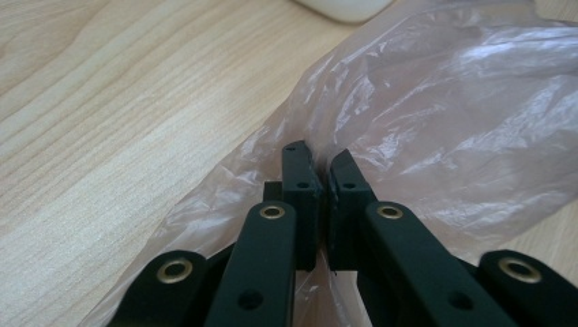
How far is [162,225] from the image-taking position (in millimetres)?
100

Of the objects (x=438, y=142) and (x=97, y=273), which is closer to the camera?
(x=97, y=273)

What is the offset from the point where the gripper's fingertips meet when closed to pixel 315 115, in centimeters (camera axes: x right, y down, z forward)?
(0.1, -2.1, 0.5)

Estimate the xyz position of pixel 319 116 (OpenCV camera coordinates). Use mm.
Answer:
(12, -19, 116)

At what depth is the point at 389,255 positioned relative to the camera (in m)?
0.061

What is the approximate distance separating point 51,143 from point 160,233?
0.194 ft

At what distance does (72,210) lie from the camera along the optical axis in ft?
0.335

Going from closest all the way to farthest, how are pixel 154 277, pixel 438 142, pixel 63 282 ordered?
pixel 154 277 → pixel 63 282 → pixel 438 142

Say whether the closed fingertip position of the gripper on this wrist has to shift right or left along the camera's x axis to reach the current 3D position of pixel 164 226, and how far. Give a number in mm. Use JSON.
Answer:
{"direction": "left", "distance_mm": 52}

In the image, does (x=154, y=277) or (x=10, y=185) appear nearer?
(x=154, y=277)

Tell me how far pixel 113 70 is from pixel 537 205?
7.37 inches

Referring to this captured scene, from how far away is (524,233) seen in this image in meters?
0.110

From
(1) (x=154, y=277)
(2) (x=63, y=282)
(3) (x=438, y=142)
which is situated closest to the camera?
(1) (x=154, y=277)

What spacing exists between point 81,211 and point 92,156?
2.3 cm

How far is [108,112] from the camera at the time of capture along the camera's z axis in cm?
12.3

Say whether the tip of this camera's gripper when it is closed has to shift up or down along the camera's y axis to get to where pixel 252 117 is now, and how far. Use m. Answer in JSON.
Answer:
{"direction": "up", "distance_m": 0.022}

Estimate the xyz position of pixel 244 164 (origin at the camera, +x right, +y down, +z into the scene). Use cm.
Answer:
(-1.5, 0.0, 10.3)

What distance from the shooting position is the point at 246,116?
0.130 m

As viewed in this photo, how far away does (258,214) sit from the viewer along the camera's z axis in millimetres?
74

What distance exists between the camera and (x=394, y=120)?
0.420ft

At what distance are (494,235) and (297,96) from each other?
91 mm

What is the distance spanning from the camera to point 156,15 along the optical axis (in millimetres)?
155

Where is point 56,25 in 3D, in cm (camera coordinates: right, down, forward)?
(-11.3, -6.8, 14.3)

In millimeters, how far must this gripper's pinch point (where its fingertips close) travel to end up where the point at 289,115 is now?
26

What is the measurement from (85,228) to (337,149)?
9.0cm

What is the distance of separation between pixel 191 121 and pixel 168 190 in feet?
0.104

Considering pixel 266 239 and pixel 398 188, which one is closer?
pixel 266 239
